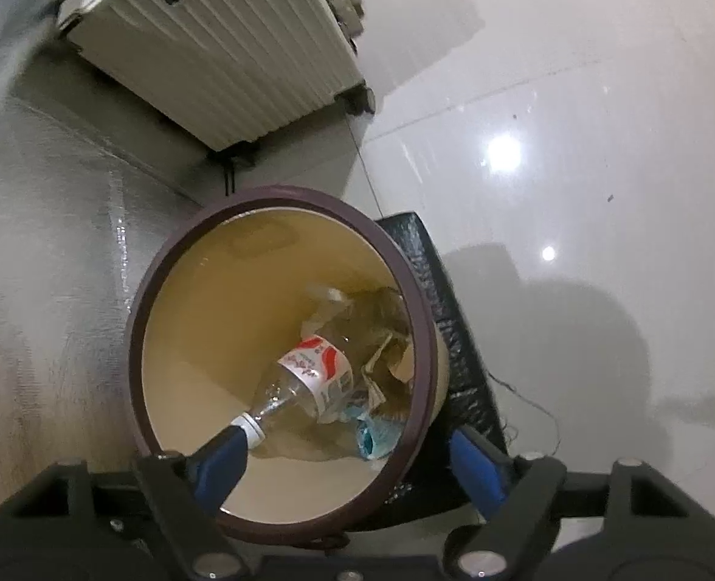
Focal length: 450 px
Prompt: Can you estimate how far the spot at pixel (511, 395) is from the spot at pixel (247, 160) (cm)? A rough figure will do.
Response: 71 centimeters

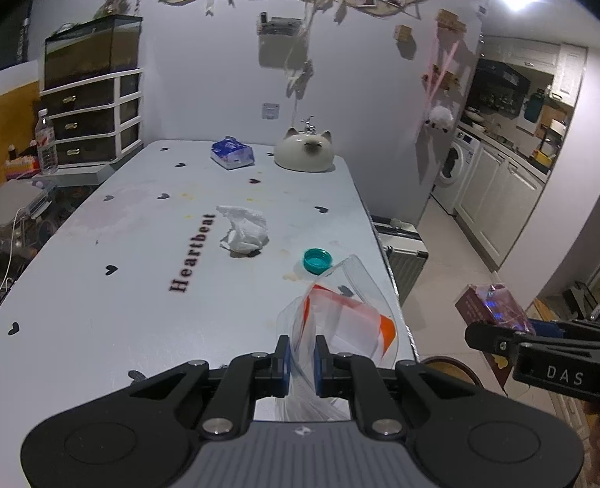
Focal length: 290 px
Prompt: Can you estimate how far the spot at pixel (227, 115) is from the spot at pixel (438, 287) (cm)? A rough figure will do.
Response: 156 centimeters

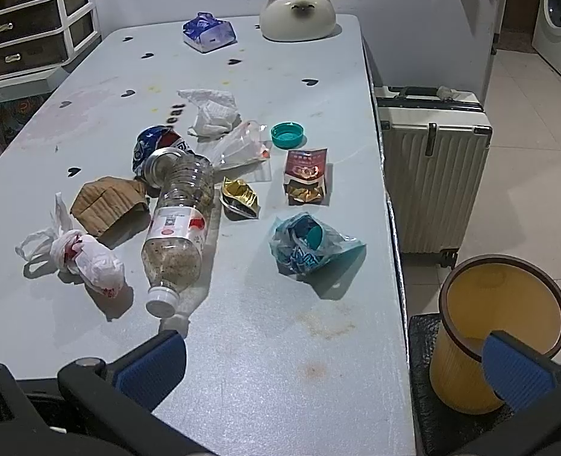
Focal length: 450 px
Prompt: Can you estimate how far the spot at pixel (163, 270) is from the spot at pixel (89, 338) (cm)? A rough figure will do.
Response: 12 centimeters

